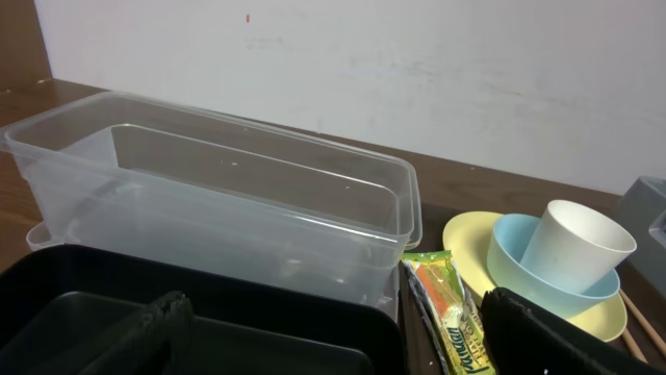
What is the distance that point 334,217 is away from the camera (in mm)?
380

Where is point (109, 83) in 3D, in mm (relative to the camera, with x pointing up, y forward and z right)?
(187, 601, -406)

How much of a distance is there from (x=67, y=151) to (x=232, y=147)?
0.461ft

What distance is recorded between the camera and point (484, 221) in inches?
16.94

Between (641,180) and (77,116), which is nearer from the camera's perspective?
(77,116)

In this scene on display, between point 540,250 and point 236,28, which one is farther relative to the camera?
point 236,28

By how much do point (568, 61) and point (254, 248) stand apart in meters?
0.551

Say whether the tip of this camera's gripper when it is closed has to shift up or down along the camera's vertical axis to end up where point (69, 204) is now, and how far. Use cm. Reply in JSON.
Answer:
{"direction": "up", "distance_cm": 2.1}

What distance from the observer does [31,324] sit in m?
0.229

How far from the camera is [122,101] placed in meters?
0.333

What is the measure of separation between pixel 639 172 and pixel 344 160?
58.4cm

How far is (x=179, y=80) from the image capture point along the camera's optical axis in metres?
0.587

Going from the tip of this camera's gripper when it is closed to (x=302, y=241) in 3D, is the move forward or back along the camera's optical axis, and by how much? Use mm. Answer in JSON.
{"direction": "forward", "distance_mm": 158}

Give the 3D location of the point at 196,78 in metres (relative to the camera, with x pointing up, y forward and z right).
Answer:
(0.189, 0.583, -0.242)

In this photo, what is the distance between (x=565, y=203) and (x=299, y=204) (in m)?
0.275

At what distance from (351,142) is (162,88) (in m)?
0.348

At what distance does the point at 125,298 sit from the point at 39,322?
5.1 cm

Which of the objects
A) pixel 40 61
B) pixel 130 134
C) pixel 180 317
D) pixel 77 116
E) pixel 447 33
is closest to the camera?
pixel 180 317

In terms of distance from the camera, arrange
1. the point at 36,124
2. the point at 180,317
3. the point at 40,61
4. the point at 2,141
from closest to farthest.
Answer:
the point at 180,317 < the point at 2,141 < the point at 36,124 < the point at 40,61

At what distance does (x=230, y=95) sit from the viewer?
59.2 centimetres

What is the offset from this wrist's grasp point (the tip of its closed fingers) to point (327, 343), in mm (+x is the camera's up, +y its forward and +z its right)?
(-85, 163, -5)

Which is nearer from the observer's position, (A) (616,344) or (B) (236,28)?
(A) (616,344)

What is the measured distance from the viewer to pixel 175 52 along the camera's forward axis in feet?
1.851

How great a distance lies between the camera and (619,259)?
29.1 cm

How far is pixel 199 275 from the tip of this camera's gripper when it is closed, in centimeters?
18.3

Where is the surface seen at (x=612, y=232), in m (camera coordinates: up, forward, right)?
(-0.042, 0.317, 0.263)

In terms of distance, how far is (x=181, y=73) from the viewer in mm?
581
